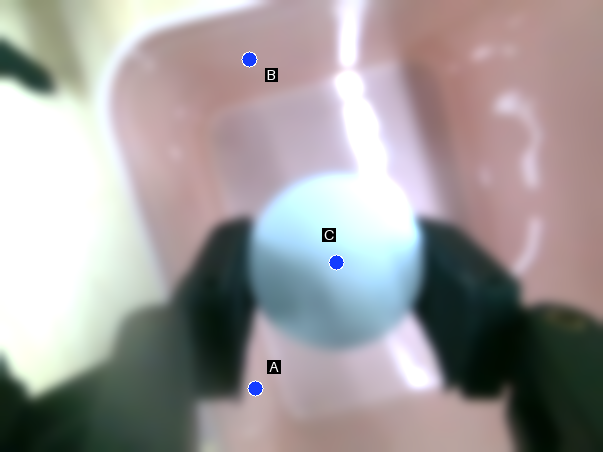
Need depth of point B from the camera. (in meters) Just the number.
0.168
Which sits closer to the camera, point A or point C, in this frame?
point C
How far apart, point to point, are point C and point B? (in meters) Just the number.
0.114
